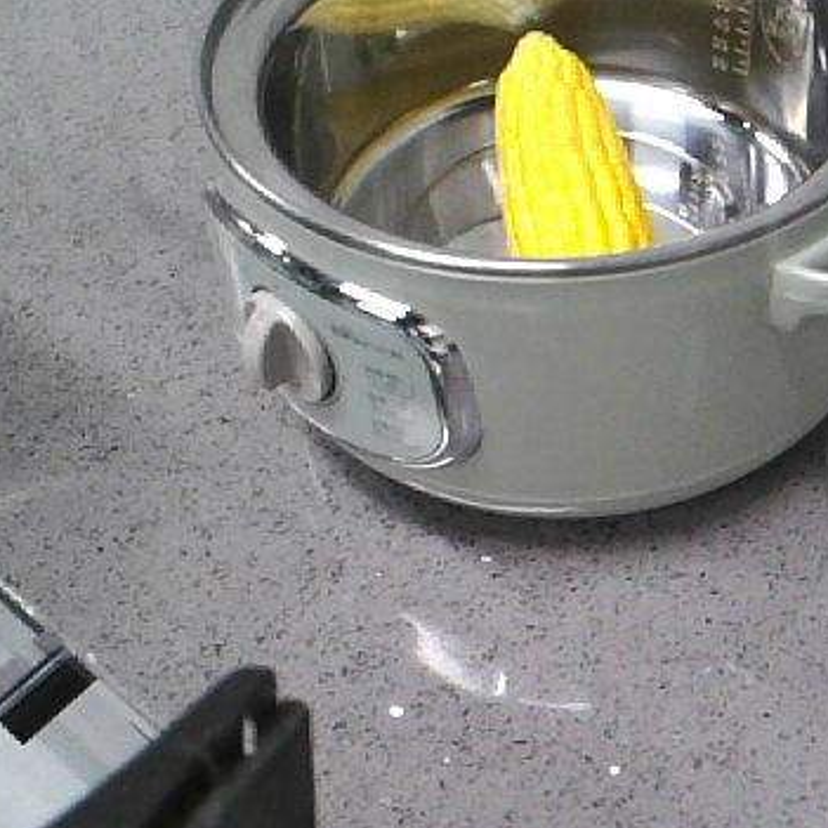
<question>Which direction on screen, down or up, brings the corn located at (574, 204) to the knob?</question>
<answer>down</answer>
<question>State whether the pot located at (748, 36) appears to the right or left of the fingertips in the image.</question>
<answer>right</answer>
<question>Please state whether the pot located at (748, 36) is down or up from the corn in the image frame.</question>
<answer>up</answer>
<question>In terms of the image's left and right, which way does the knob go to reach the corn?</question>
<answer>right</answer>
